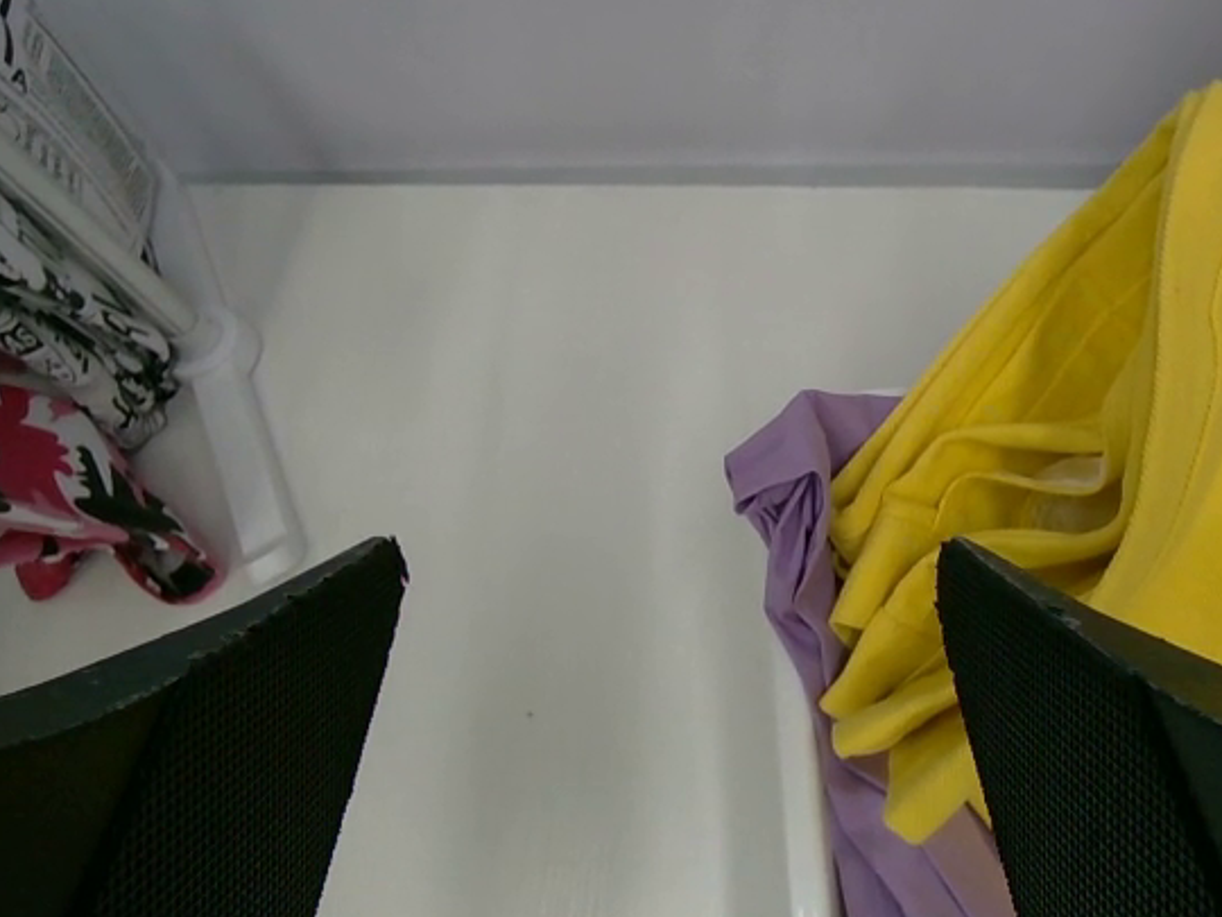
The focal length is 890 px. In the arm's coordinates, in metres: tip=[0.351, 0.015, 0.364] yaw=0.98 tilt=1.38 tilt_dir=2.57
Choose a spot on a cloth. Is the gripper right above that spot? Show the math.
Cloth: pixel (940, 888)
Going straight down, the gripper lands at: (737, 797)
Error right in the image: about 0.074 m
Error up in the image: about -0.046 m
Image right, in the arm's axes = (cos(yaw), sin(yaw)) = (cos(0.98), sin(0.98)) = (0.557, 0.830)
Image up, in the arm's axes = (-sin(yaw), cos(yaw)) = (-0.830, 0.557)
Move = error right * image right + error up * image up = 0.074 * (0.557, 0.830) + (-0.046) * (-0.830, 0.557) = (0.079, 0.036) m
New position = tip + move = (0.351, 0.015) + (0.079, 0.036) = (0.430, 0.051) m
Distance to move = sqrt(0.079^2 + 0.036^2) = 0.087 m
Lined up (within 0.02 m)? 0.087 >= 0.02, so no
